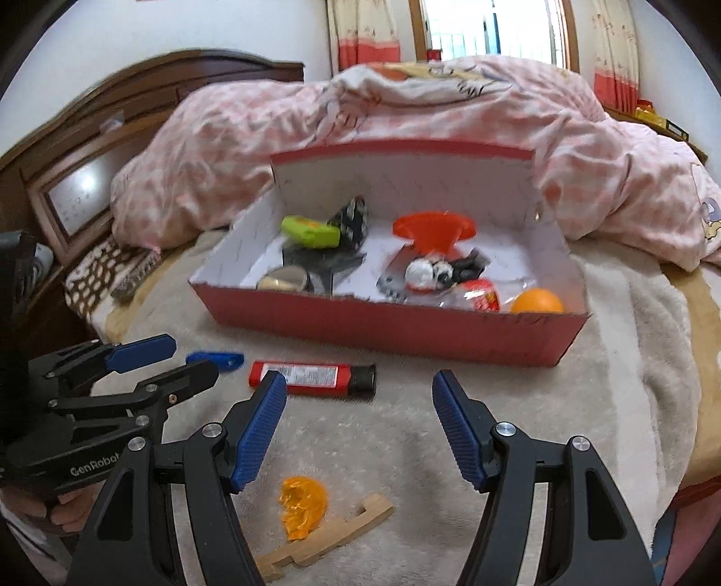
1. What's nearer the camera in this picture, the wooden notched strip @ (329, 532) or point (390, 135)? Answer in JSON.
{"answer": "wooden notched strip @ (329, 532)"}
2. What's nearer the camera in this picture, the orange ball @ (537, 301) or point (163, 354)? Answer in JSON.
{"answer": "orange ball @ (537, 301)"}
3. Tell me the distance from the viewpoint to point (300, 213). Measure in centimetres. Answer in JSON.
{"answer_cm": 31.5}
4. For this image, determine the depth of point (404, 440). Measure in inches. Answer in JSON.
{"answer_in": 5.3}
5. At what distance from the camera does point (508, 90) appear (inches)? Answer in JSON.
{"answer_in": 8.3}
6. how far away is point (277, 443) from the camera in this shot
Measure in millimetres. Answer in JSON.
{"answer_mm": 141}
